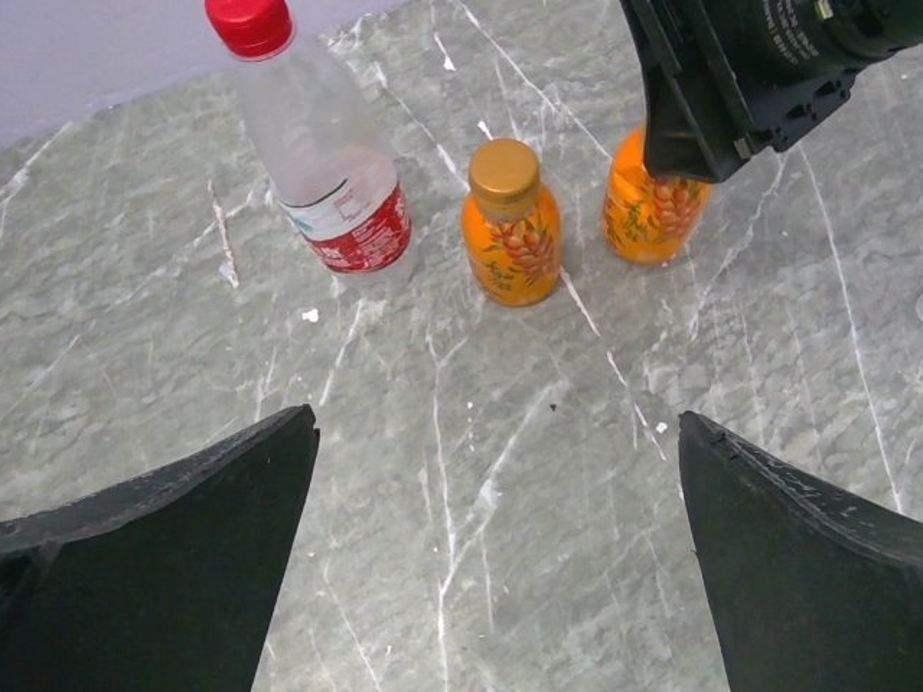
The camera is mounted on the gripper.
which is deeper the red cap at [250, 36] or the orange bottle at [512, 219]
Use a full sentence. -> Ranking the red cap at [250, 36] and the orange bottle at [512, 219] by depth, the farther comes out as the orange bottle.
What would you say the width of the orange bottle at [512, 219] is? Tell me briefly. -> The orange bottle at [512, 219] has a width of 6.0 centimeters.
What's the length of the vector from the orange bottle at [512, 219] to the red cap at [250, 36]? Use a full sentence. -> The real-world distance between the orange bottle at [512, 219] and the red cap at [250, 36] is approximately 16.2 centimeters.
